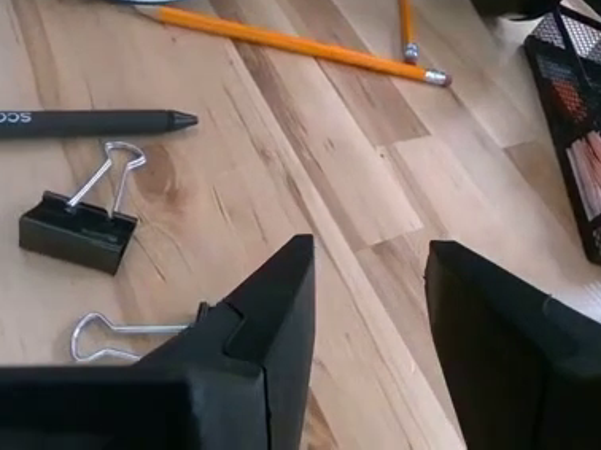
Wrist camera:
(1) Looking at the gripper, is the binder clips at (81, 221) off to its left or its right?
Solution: left
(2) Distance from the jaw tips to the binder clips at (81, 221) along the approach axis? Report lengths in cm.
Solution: 5.9 cm
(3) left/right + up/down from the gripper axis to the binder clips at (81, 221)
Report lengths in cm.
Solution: left by 9.3 cm and down by 2.3 cm
